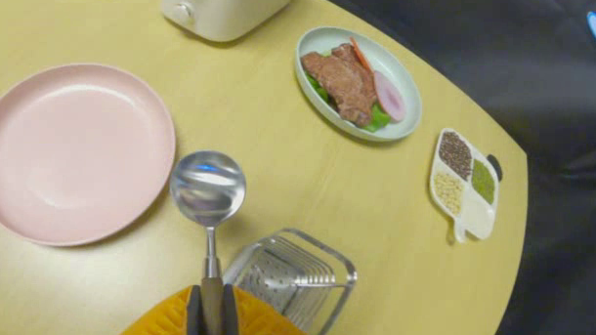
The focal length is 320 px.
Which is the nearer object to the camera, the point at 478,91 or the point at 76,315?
the point at 76,315

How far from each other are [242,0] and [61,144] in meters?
0.276

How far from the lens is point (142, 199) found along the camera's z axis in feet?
0.850

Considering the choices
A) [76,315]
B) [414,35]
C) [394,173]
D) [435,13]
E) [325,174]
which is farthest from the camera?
[414,35]

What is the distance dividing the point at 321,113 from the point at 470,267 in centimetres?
32.5

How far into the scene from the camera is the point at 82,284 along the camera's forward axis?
221mm

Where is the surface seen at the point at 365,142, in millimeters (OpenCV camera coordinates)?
(89, -37, 408)

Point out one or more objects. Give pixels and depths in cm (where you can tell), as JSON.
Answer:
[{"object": "metal spoon", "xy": [209, 188], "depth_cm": 17.9}, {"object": "small divided dish", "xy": [464, 185], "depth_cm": 42.7}, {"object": "round yellow table", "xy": [271, 123], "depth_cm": 36.7}, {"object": "pink plate", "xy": [72, 153], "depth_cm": 25.8}, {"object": "wire cutlery holder", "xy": [290, 274]}]

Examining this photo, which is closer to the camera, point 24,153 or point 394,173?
point 24,153

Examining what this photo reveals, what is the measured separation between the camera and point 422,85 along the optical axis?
20.51 inches

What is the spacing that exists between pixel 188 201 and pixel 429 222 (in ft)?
1.076

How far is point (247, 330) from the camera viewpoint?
103mm

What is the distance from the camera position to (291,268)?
0.297 metres

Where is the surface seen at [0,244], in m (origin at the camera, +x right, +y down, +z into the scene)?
(-0.274, 0.090, 0.196)

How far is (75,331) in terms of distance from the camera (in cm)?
19.8

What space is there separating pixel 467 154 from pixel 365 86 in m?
0.212

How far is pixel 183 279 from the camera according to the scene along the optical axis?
260mm

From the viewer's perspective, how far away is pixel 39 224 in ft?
0.696
